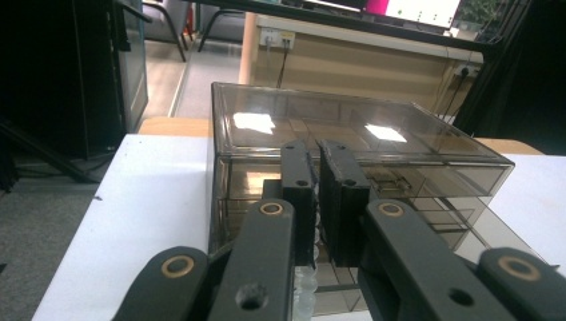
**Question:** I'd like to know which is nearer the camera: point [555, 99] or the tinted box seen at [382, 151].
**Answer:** That would be the tinted box seen at [382, 151].

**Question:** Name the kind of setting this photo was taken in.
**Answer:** An indoor room, like an office or lab

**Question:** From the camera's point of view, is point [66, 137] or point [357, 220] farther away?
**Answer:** My answer is point [66, 137].

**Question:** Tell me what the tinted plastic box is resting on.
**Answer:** The tinted plastic box is on a white tabletop.

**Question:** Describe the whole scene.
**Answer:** A black two-fingered gripper reaches toward a see-through, smoky-tinted plastic box on a white table. A strand of clear, bead-like pieces hangs by the gripper's fingers. Behind the table are a wooden panel with wall sockets, part of a screen and some chairs on a grey floor.

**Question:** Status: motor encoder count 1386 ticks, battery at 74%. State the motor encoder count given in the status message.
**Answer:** 1386 ticks

